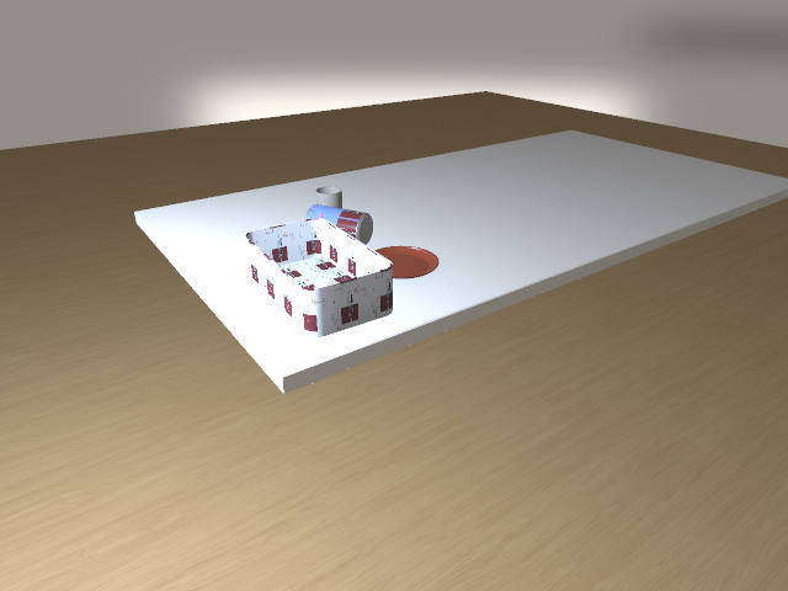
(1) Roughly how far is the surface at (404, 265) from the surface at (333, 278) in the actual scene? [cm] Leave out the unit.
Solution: 14
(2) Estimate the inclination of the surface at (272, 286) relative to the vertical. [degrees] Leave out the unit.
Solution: 0
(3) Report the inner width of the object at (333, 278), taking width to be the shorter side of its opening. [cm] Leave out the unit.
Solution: 14
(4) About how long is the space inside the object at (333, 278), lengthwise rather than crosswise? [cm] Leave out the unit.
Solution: 25
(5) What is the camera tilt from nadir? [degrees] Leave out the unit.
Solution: 62
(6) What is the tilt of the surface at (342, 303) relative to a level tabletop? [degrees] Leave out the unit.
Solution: 90
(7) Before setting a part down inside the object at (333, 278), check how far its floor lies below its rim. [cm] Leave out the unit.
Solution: 8
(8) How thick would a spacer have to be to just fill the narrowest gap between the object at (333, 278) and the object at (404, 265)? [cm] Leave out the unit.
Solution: 3
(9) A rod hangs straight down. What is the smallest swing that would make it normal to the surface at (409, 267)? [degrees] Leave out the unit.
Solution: 0
